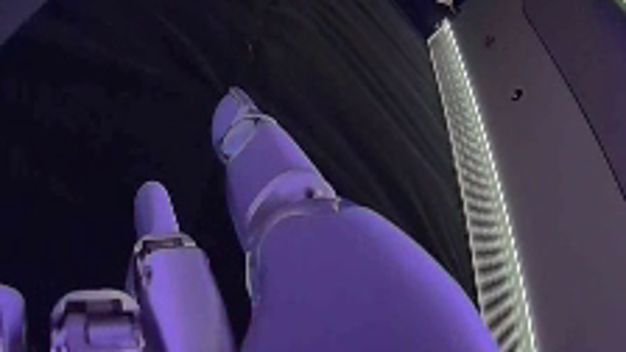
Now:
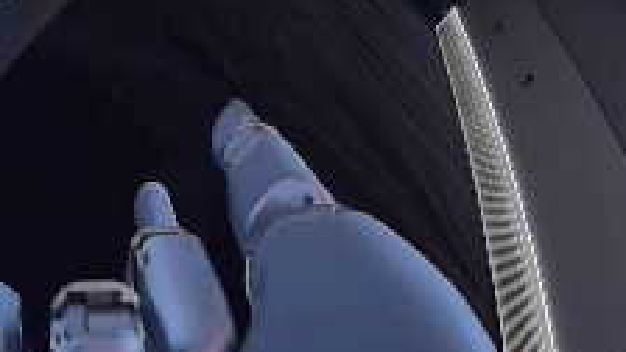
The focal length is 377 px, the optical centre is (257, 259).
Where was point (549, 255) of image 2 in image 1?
[534, 270]
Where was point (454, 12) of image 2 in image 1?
[446, 25]
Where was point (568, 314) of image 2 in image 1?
[551, 329]
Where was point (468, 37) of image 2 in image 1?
[459, 51]
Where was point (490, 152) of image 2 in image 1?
[478, 168]
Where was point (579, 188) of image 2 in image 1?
[566, 204]
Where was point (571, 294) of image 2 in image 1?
[556, 309]
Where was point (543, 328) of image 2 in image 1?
[526, 342]
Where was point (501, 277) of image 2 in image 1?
[486, 293]
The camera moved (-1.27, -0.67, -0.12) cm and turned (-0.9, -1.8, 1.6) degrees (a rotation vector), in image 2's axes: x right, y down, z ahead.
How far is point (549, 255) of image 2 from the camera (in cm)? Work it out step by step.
Match in image 1: (534, 270)
Lens distortion: too large to triangulate
Depth ~ 134.7 cm
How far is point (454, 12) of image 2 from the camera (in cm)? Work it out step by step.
Match in image 1: (446, 25)
Lens distortion: too large to triangulate
Depth ~ 260.7 cm
